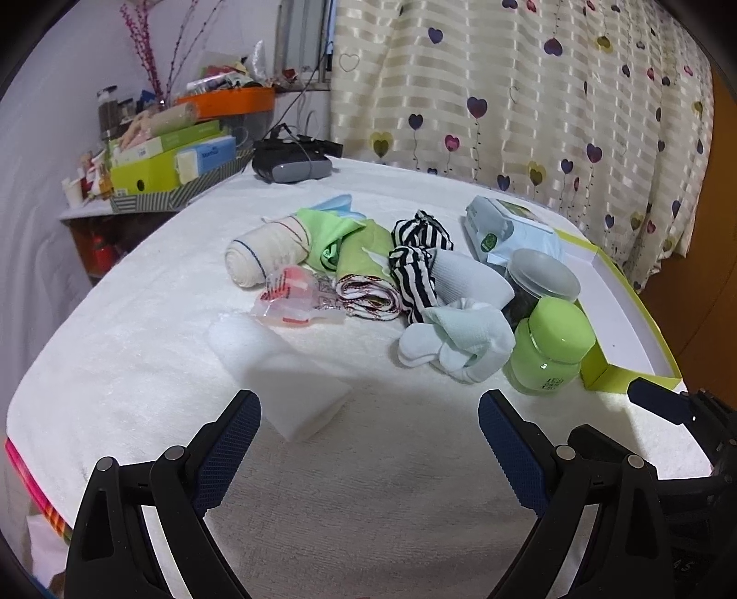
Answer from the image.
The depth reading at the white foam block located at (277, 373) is 0.16m.
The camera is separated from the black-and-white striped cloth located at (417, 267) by 0.20m.
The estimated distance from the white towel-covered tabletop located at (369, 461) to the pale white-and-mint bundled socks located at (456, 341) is 0.09m.
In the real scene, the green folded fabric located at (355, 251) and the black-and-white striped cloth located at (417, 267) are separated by 0.06m, point to point.
